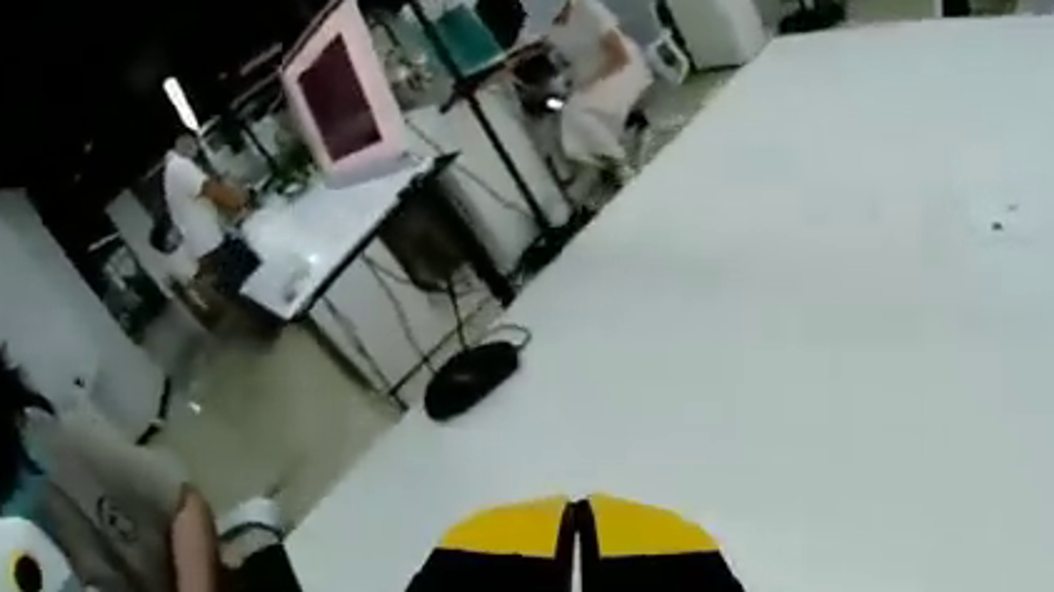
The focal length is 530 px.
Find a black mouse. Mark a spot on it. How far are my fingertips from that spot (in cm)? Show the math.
Where the fingertips would meet: at (603, 479), depth ≈ 12.8 cm
Black mouse: at (475, 370), depth ≈ 52.4 cm
Forward = object depth - fingertip depth = 52.4 - 12.8 = 39.6 cm
Right of the fingertips ≈ -9.6 cm
Down from the fingertips ≈ 5.3 cm
Straight-line distance = √(forward² + right² + down²) = √(39.6² + (-9.6)² + 5.3²) = 41.1 cm
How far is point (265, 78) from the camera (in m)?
4.344
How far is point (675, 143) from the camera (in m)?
0.788
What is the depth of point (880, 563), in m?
0.220
